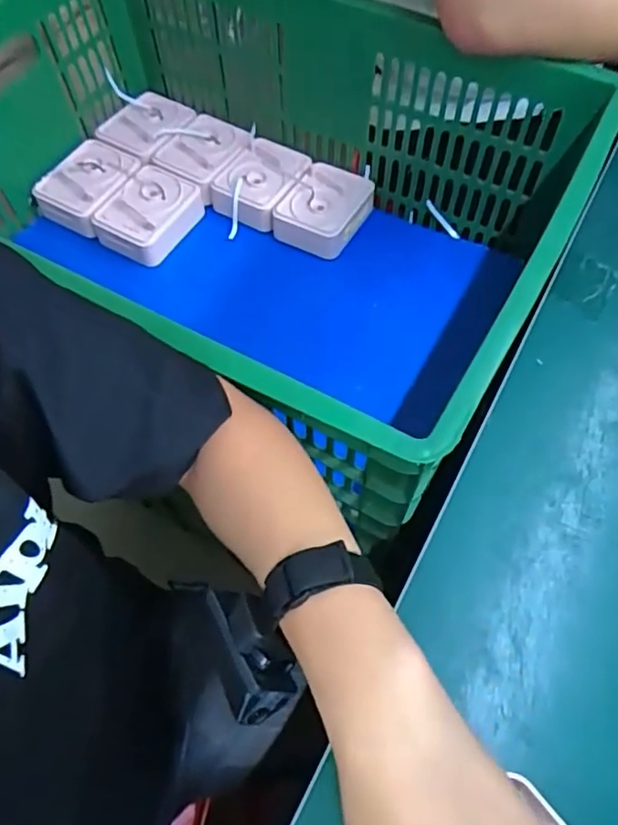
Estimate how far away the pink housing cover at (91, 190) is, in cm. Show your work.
Opposite edges: (107, 144), (57, 223)
Actual size ≈ 12.6 cm
Apparent size = √((107 - 57)² + (223 - 144)²) = 93 px
Focal length ≈ 580 px
Depth = focal length · actual size / apparent size = 580 · 12.6 / 93 = 78.6 cm
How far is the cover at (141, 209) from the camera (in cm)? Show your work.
Opposite edges: (182, 178), (115, 251)
Actual size ≈ 13.1 cm
Apparent size = √((182 - 115)² + (251 - 178)²) = 99 px
Depth = focal length · actual size / apparent size = 580 · 13.1 / 99 = 76.7 cm
